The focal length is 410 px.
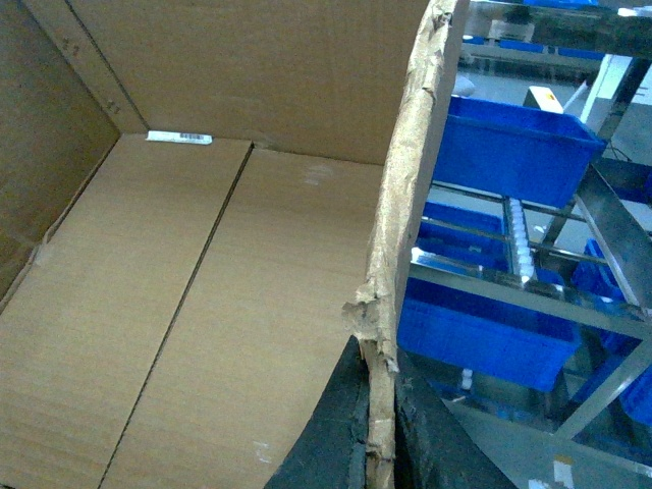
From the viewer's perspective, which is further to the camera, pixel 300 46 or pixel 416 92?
pixel 300 46

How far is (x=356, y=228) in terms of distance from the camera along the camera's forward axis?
1.033 feet

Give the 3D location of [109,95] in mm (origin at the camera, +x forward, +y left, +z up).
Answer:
(353, 195, 137)

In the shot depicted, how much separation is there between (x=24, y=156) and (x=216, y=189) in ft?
0.470

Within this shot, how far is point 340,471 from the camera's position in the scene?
60mm

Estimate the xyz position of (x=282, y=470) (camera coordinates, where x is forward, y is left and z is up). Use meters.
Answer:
(0.060, 0.008, -0.032)

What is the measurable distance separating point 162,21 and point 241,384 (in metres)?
0.250

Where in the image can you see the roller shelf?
(530, 256)

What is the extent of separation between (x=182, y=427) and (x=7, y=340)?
0.504ft

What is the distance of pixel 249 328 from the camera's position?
0.283 metres

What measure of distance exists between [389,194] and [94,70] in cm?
34.9

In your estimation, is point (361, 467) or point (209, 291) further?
point (209, 291)

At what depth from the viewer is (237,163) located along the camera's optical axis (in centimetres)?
35.5

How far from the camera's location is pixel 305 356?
270 mm

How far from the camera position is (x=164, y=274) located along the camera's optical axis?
0.309m

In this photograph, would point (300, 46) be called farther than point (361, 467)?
Yes

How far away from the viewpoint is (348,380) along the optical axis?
78 millimetres

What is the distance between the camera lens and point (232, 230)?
0.324 metres
